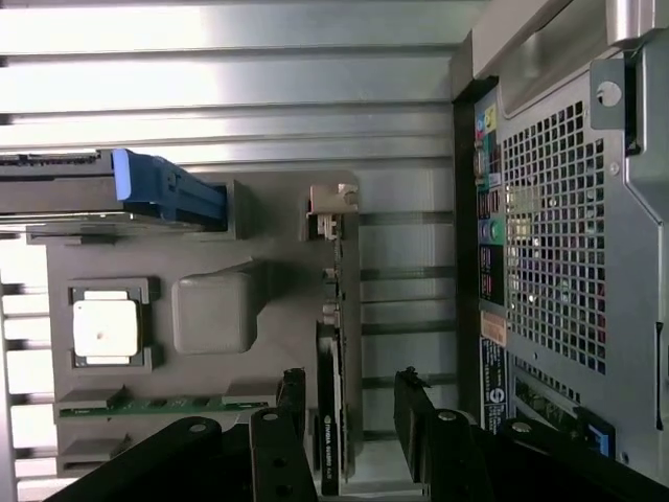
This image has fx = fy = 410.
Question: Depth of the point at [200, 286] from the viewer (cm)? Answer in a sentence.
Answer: In camera coordinates, the point at [200, 286] has a depth of 15.0 cm.

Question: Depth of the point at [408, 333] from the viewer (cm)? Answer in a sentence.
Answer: In camera coordinates, the point at [408, 333] has a depth of 30.1 cm.

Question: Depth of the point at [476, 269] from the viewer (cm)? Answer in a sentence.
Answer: In camera coordinates, the point at [476, 269] has a depth of 28.2 cm.

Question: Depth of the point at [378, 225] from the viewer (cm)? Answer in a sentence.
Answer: In camera coordinates, the point at [378, 225] has a depth of 29.7 cm.

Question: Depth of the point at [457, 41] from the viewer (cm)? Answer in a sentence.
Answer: In camera coordinates, the point at [457, 41] has a depth of 29.0 cm.

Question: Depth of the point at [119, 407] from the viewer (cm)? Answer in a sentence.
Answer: In camera coordinates, the point at [119, 407] has a depth of 27.2 cm.

